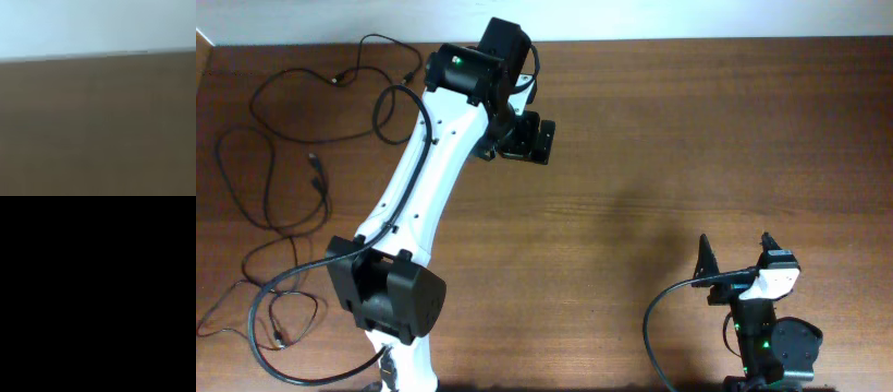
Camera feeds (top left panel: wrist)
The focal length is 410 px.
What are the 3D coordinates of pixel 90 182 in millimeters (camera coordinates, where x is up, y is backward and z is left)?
(-77, -377, 7)

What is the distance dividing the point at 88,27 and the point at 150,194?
31.5 centimetres

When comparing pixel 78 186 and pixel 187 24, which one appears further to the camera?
pixel 187 24

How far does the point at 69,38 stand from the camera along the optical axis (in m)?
0.616

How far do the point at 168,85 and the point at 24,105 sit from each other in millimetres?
183

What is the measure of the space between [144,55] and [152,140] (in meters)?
0.216

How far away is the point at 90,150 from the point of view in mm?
420

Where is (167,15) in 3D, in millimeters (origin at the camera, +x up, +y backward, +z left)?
(117, -601, -98)

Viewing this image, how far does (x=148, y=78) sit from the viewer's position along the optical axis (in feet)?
1.820

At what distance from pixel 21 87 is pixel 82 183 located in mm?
218

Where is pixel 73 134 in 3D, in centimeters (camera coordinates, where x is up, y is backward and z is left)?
(-3.9, -44.7, 2.7)

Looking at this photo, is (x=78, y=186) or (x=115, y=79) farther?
(x=115, y=79)

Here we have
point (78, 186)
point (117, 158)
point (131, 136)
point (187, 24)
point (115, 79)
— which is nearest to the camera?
point (78, 186)

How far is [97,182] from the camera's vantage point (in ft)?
1.235

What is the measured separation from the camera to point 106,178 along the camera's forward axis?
0.381 meters

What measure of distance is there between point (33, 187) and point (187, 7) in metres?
0.356

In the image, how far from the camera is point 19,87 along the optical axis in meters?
0.551

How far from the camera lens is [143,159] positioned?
1.326ft

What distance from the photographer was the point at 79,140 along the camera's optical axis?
43.7cm

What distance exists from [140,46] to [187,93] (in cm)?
14.0

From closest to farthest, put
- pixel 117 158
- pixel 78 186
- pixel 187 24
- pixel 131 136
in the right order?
pixel 78 186 < pixel 117 158 < pixel 131 136 < pixel 187 24

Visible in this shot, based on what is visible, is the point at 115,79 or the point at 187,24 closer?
the point at 115,79

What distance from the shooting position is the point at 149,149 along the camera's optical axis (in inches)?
16.47
